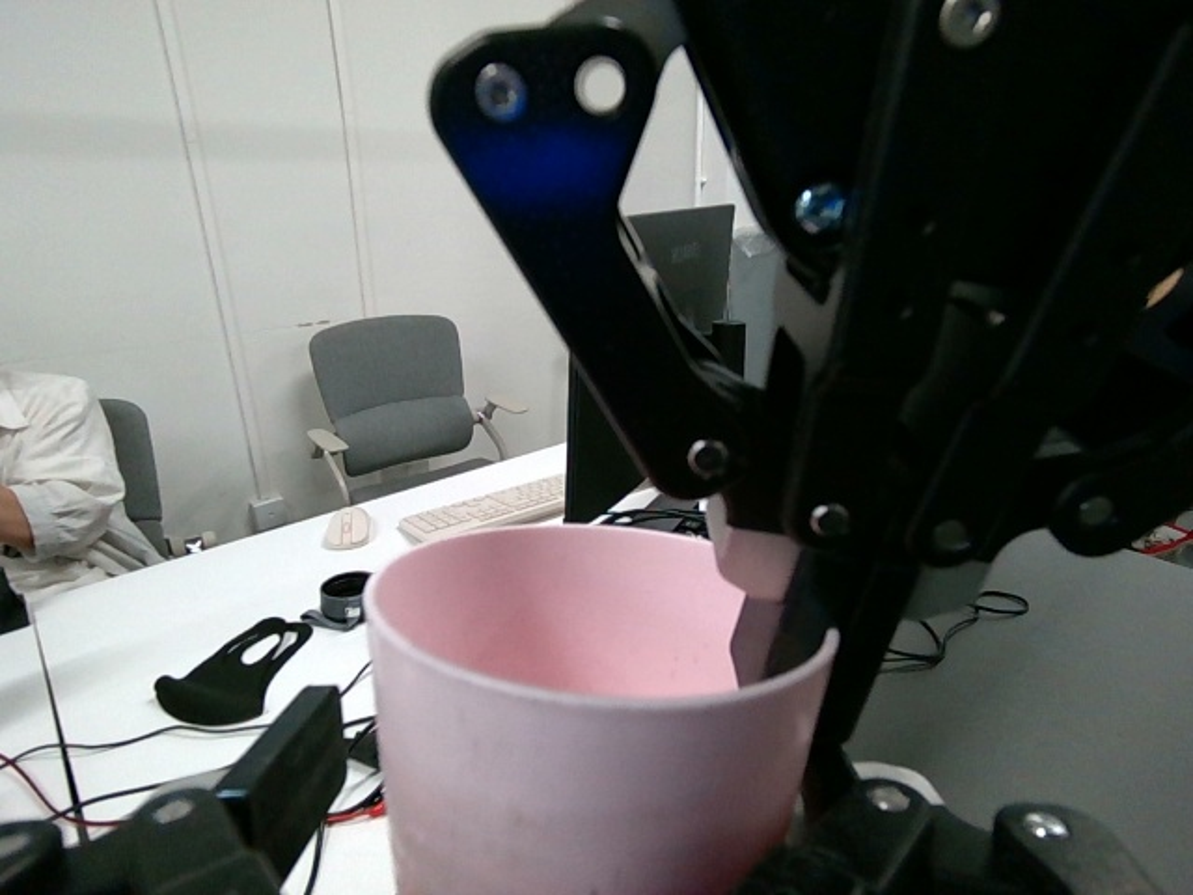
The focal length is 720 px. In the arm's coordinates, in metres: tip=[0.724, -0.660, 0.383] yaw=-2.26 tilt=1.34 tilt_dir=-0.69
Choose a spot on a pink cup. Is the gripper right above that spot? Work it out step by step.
Pink cup: pixel (578, 746)
Going straight down, the gripper lands at: (557, 728)
Error right in the image ≈ 0.008 m
Error up in the image ≈ -0.063 m
Image right, in the arm's axes = (cos(yaw), sin(yaw)) = (cos(-2.26), sin(-2.26)) = (-0.636, -0.772)
Image up, in the arm's axes = (-sin(yaw), cos(yaw)) = (0.772, -0.636)
Move = error right × image right + error up × image up = 0.008 × (-0.636, -0.772) + (-0.063) × (0.772, -0.636) = (-0.054, 0.034) m
Target = tip + move = (0.724, -0.660) + (-0.054, 0.034) = (0.670, -0.626) m
Distance to move = √((-0.054)² + 0.034²) = 0.064 m
Lined up (within 0.02 m)? 0.064 ≥ 0.02, so no
